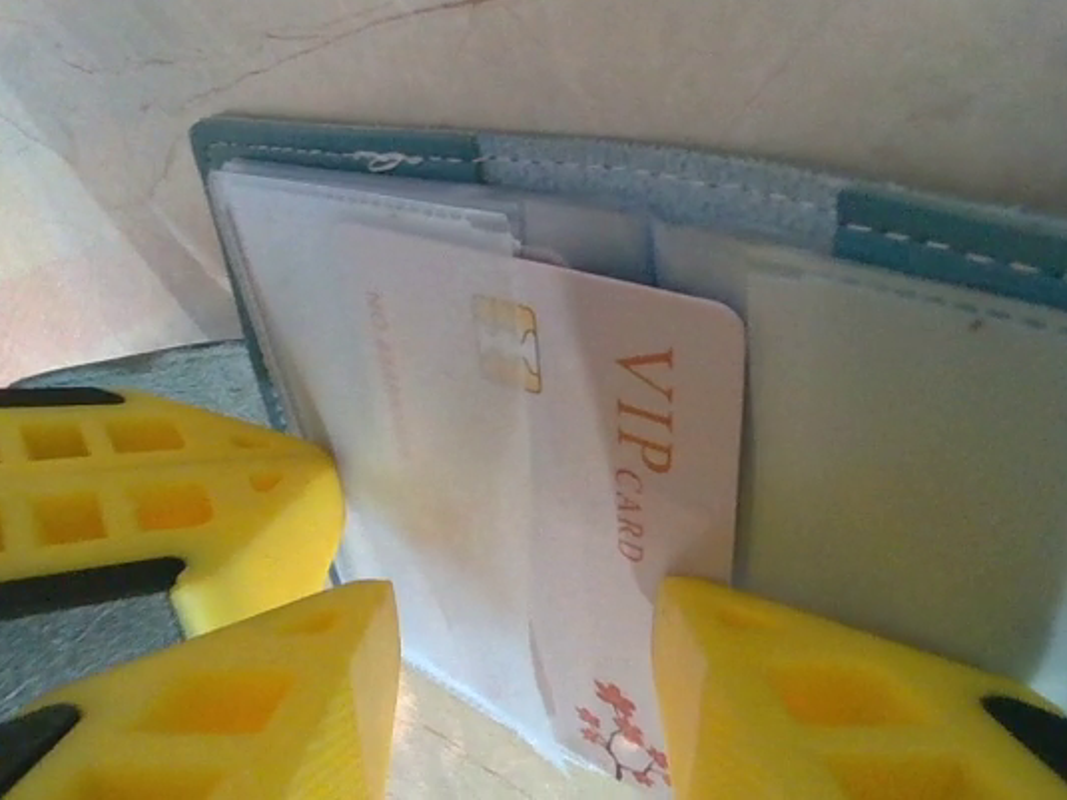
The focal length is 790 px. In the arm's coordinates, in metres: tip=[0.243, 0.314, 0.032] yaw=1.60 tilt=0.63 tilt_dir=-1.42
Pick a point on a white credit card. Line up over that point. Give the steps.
White credit card: pixel (641, 421)
Spot straight below the gripper: (576, 558)
Offset right in the picture ~ 0.008 m
Offset up in the picture ~ 0.025 m
Picture right, in the arm's axes = (cos(yaw), sin(yaw)) = (cos(1.60), sin(1.60)) = (-0.029, 1.000)
Picture up, in the arm's axes = (-sin(yaw), cos(yaw)) = (-1.000, -0.029)
Move = offset right * picture right + offset up * picture up = 0.008 * (-0.029, 1.000) + 0.025 * (-1.000, -0.029) = (-0.025, 0.007) m
Goal = tip + move = (0.243, 0.314) + (-0.025, 0.007) = (0.218, 0.321) m
Length of the move = sqrt((-0.025)**2 + 0.007**2) = 0.026 m
Lined up to begin with (within 0.02 m)? 0.026 >= 0.02, so no
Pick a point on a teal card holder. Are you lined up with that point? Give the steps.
Teal card holder: pixel (960, 242)
Spot straight below the gripper: (576, 558)
Offset right in the picture ~ 0.031 m
Offset up in the picture ~ 0.050 m
Picture right, in the arm's axes = (cos(yaw), sin(yaw)) = (cos(1.60), sin(1.60)) = (-0.029, 1.000)
Picture up, in the arm's axes = (-sin(yaw), cos(yaw)) = (-1.000, -0.029)
Move = offset right * picture right + offset up * picture up = 0.031 * (-0.029, 1.000) + 0.050 * (-1.000, -0.029) = (-0.051, 0.030) m
Goal = tip + move = (0.243, 0.314) + (-0.051, 0.030) = (0.192, 0.344) m
Length of the move = sqrt((-0.051)**2 + 0.030**2) = 0.059 m
Lined up (within 0.02 m)? 0.059 >= 0.02, so no
